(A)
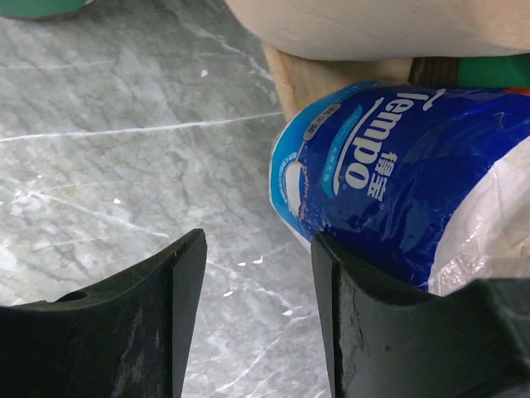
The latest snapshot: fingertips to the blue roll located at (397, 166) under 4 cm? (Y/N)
N
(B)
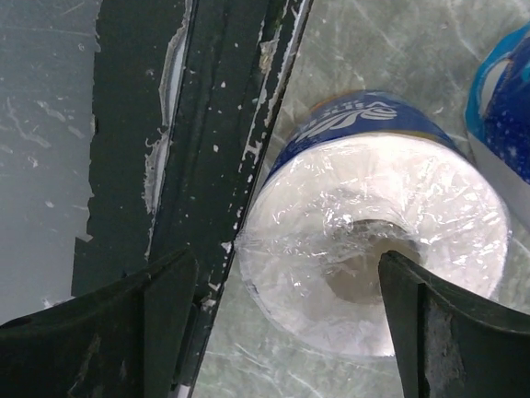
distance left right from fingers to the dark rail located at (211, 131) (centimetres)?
5.6 left
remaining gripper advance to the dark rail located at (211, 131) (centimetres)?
10.8
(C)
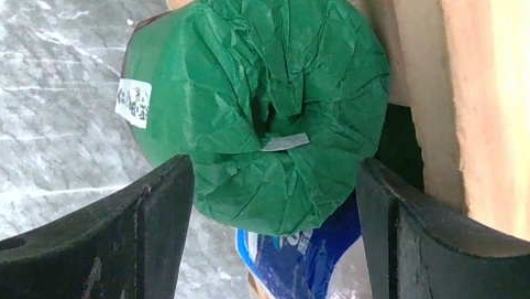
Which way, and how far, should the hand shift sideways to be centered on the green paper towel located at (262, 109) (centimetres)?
0.9 left
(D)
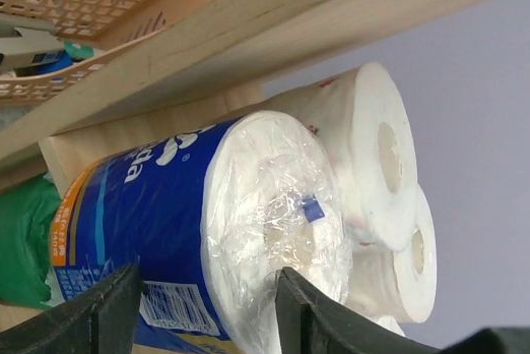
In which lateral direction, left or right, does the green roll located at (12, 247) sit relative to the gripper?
left
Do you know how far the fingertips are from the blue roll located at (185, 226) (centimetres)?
2.4
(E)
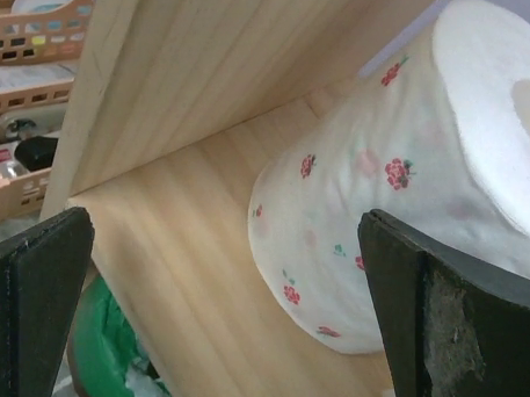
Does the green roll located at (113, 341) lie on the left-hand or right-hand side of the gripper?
left
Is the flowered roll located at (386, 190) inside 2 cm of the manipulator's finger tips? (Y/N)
N
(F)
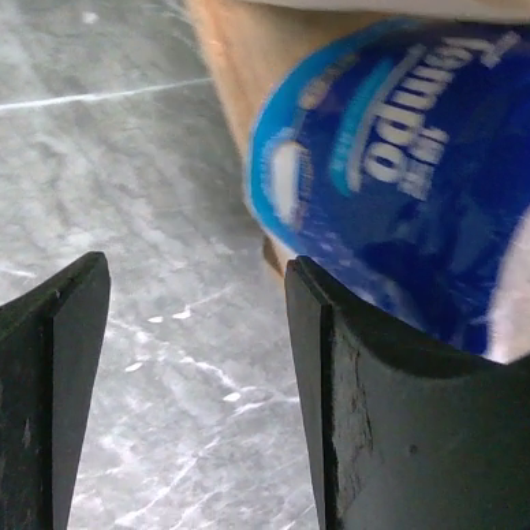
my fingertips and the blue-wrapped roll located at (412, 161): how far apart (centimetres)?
6.0
